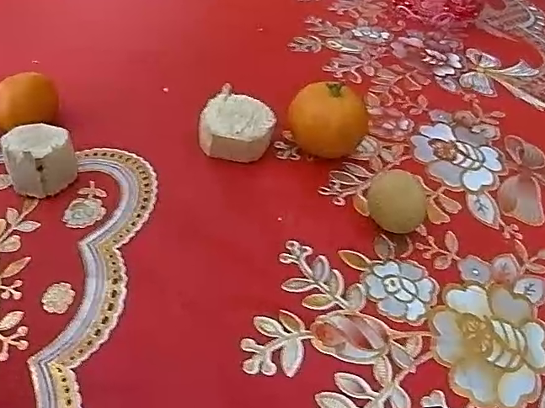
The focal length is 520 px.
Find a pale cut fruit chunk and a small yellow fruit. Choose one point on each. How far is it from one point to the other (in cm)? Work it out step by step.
Pale cut fruit chunk: at (37, 154), depth ≈ 19.9 cm
Small yellow fruit: at (398, 199), depth ≈ 18.0 cm
Difference in the image plane ≈ 14.0 cm
Depth difference = 19.9 − 18.0 = 1.9 cm
Straight-line distance = √(difference in the image plane² + depth difference²) = √(14.0² + 1.9²) = 14.1 cm
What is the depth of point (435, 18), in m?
0.30
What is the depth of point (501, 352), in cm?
15.8
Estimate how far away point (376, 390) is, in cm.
15.3
